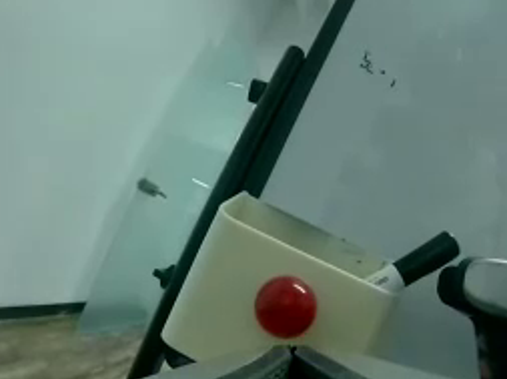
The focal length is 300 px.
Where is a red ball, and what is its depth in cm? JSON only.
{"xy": [285, 307], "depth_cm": 13.9}
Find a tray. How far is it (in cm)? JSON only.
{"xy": [249, 273], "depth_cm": 15.9}
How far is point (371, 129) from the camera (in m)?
0.290
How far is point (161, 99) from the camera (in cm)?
178.5
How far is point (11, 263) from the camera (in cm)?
120.9
